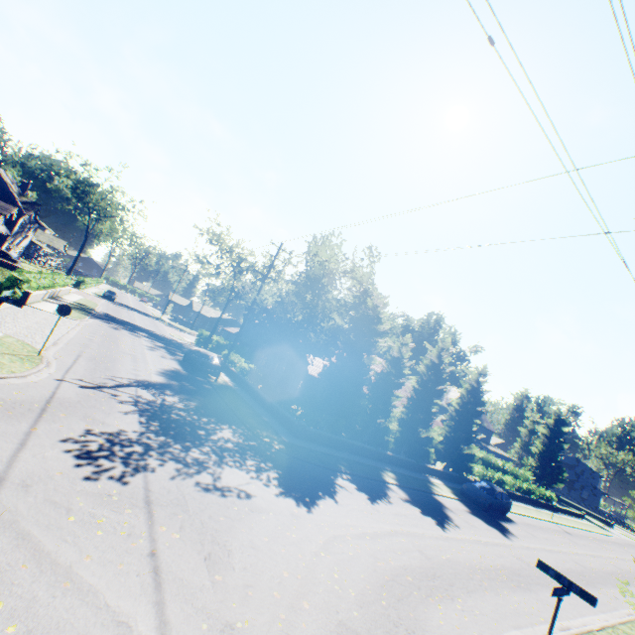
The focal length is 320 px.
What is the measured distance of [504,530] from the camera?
19016 mm

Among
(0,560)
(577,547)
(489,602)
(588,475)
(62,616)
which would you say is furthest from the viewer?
(588,475)

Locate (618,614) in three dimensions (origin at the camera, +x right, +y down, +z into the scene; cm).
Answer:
(1284, 1267, 1354)

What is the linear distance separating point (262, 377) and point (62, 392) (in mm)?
15819

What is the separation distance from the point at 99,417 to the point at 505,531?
22.3 meters

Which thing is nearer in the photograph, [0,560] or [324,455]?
[0,560]

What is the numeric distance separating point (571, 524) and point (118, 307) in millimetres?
64557

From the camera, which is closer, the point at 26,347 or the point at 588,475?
the point at 26,347

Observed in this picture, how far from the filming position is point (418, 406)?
26.1m

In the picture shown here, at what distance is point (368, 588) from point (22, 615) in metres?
6.71

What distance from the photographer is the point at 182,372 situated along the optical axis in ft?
74.3

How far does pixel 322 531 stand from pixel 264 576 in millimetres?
3264

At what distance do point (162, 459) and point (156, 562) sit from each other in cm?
400

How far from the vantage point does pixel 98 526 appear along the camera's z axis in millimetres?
5879

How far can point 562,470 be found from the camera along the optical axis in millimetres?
58188

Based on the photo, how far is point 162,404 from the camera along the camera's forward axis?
14078 mm

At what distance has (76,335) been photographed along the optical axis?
1945 cm

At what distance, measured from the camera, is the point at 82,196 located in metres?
58.7

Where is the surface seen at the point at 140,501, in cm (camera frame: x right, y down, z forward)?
(-395, 411, 708)

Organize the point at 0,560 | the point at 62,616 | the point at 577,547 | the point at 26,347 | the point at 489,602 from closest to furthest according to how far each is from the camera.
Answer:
the point at 62,616 → the point at 0,560 → the point at 489,602 → the point at 26,347 → the point at 577,547

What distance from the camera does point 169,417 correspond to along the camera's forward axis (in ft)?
42.3

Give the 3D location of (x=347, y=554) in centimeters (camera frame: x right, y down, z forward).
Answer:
(83, 649, 870)

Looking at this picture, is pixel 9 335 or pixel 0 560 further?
pixel 9 335
